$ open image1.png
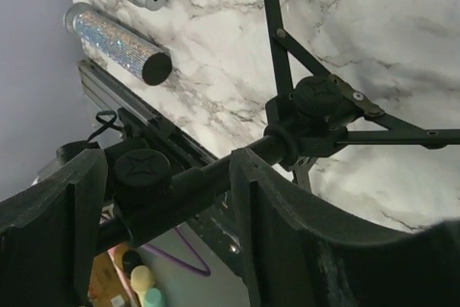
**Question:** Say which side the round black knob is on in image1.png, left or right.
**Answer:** right

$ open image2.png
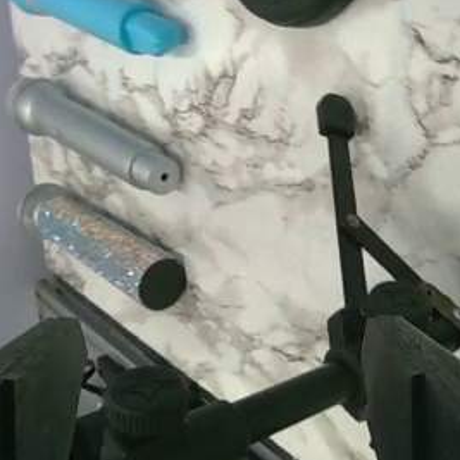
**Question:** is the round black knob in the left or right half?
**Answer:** left

